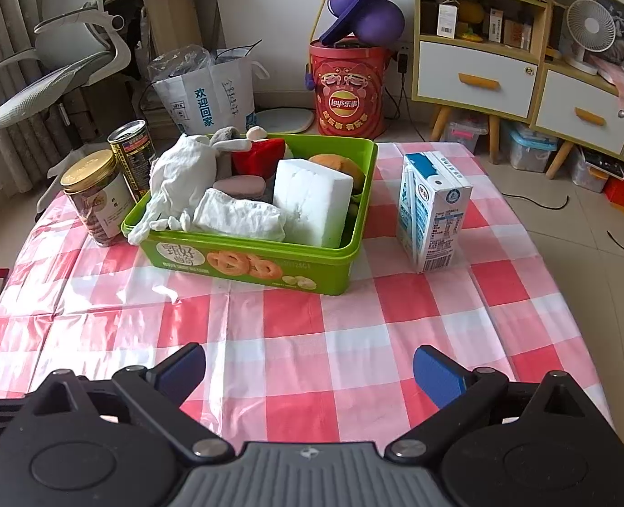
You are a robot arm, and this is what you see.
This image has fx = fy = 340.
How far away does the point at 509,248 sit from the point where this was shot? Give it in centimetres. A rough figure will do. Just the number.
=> 35
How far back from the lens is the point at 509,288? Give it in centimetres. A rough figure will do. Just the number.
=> 31
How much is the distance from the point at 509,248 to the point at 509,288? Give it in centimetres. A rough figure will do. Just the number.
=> 6
